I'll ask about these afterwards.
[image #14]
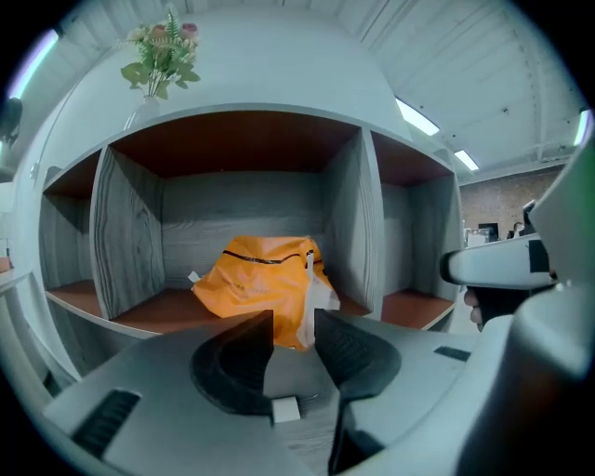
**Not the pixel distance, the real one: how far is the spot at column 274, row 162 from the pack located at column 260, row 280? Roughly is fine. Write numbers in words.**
Eighteen centimetres.

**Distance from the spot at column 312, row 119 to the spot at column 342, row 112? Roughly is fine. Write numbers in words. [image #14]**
Twenty-seven centimetres.

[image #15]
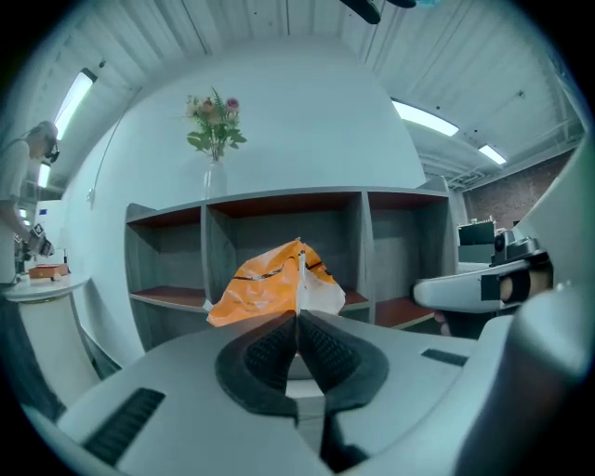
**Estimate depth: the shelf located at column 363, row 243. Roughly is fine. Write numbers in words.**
Twenty-five centimetres.

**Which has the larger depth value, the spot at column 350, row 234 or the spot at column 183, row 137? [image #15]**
The spot at column 183, row 137.

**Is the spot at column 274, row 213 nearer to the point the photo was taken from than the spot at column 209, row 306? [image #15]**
No.

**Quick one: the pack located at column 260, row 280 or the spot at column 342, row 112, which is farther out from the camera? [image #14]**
The spot at column 342, row 112.

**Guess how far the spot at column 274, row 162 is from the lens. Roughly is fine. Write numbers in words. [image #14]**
Twenty centimetres.

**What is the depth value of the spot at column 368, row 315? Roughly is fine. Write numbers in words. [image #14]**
Thirteen centimetres.

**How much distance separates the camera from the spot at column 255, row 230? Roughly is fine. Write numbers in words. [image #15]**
Thirty-seven centimetres.

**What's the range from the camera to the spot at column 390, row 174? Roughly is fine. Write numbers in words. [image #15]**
Thirty-nine centimetres.

